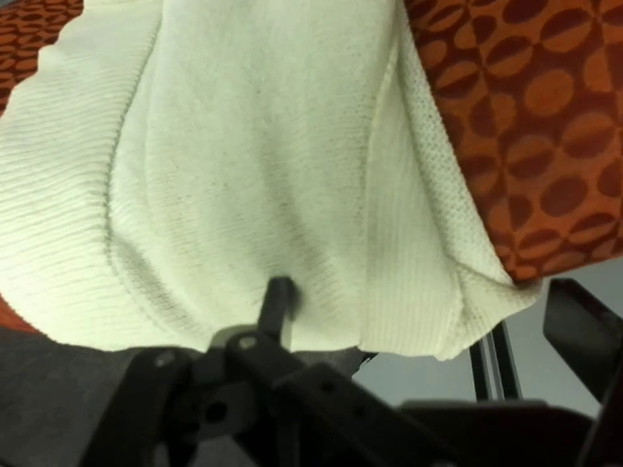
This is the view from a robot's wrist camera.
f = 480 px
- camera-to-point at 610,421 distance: 8.0 cm
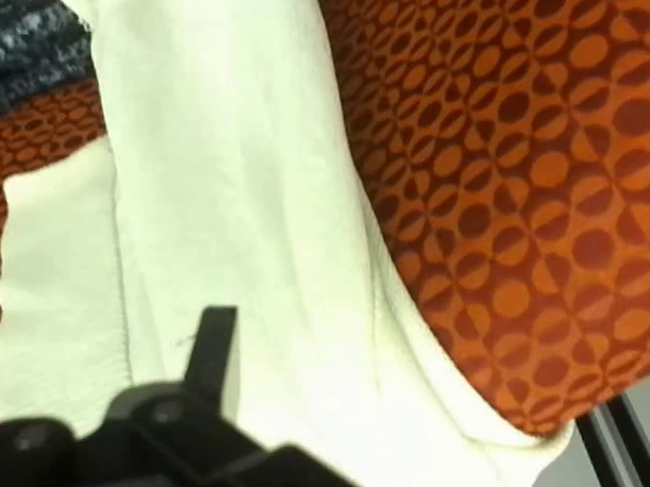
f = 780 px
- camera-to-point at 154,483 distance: 11.0 cm
